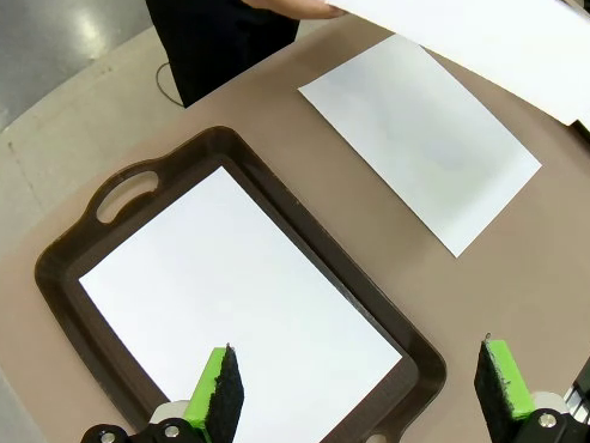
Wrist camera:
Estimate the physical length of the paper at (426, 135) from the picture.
29.1 cm
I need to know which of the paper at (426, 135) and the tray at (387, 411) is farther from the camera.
The paper
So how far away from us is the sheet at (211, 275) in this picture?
44.2 cm
